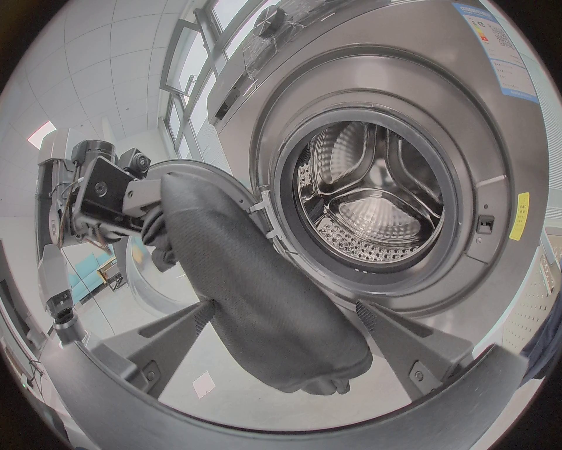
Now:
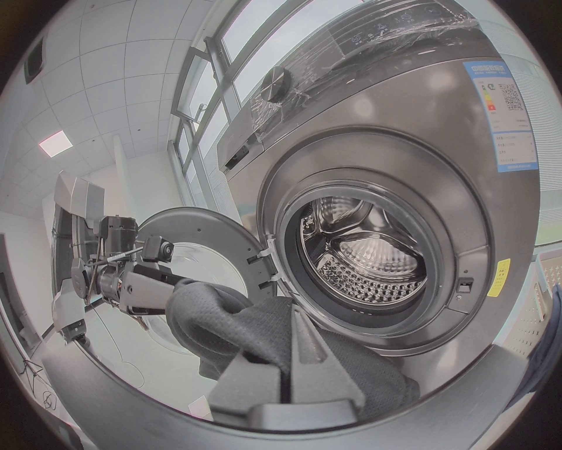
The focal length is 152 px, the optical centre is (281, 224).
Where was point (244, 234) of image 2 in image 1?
[235, 185]
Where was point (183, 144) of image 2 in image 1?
[174, 119]
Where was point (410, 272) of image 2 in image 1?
[413, 235]
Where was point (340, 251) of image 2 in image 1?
[339, 214]
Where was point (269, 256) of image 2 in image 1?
[263, 210]
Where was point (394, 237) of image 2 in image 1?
[397, 196]
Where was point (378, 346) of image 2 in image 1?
[384, 308]
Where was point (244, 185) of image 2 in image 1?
[235, 133]
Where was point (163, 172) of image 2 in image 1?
[154, 151]
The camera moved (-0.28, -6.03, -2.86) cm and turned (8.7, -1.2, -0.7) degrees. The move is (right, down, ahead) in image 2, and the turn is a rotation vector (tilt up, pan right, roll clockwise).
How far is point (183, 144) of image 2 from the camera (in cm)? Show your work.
In image 1: (174, 119)
Lens distortion: too large to triangulate
Estimated depth: about 277.0 cm
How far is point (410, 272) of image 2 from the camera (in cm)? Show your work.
In image 1: (413, 235)
Lens distortion: too large to triangulate
Estimated depth: about 39.7 cm
